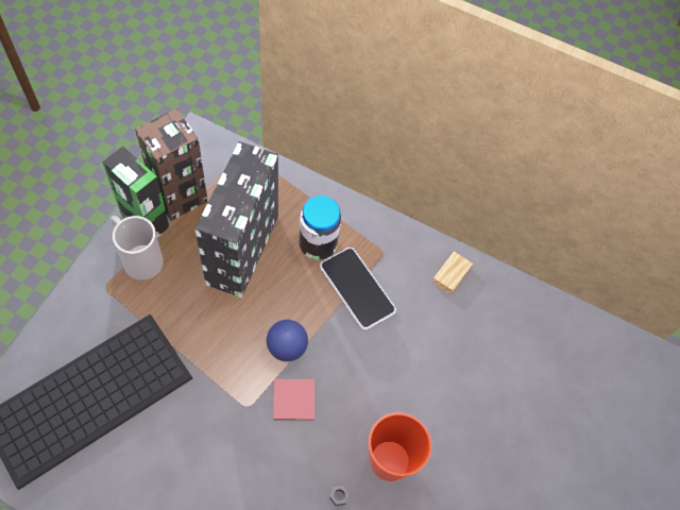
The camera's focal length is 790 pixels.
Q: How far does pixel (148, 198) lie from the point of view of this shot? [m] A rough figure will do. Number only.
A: 1.2
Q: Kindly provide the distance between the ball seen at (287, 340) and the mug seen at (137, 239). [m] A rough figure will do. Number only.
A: 0.3
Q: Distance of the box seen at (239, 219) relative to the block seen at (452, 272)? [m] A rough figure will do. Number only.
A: 0.4
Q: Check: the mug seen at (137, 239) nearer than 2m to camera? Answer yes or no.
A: Yes.
